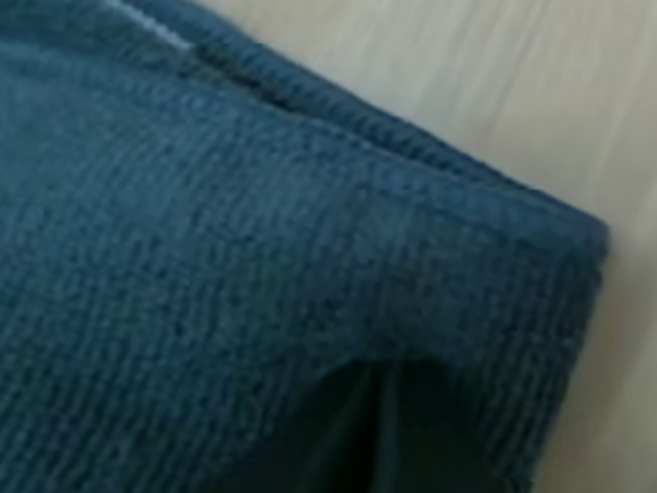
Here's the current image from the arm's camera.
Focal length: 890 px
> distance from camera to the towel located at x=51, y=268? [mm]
About 144 mm
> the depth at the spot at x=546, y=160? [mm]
About 131 mm
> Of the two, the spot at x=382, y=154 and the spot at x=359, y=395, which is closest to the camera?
The spot at x=359, y=395
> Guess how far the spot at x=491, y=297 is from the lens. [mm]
About 119 mm
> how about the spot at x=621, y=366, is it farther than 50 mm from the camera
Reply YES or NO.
YES
